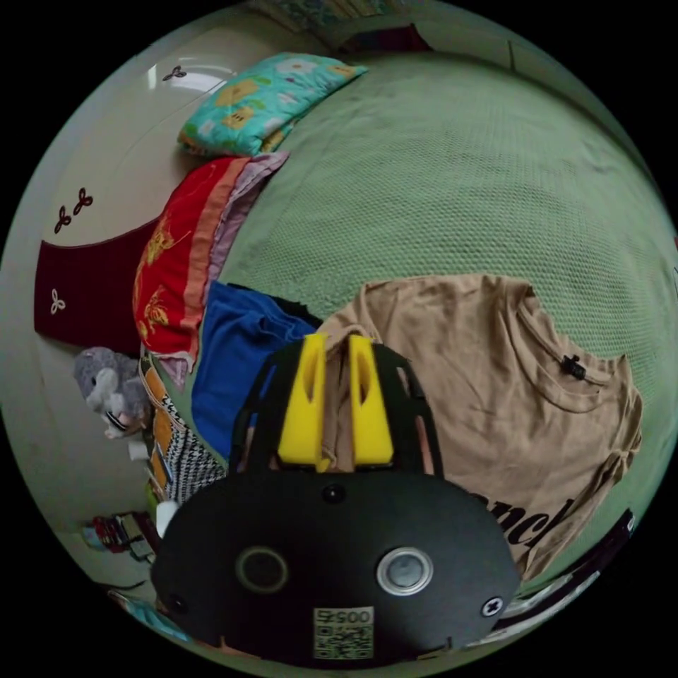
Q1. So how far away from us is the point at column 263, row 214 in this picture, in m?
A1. ~0.330 m

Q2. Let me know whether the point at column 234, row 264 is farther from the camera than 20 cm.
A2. yes

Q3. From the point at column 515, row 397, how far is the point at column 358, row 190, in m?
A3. ~0.333 m

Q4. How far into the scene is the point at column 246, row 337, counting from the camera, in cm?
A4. ~26.2 cm

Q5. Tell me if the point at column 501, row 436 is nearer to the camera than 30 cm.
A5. yes

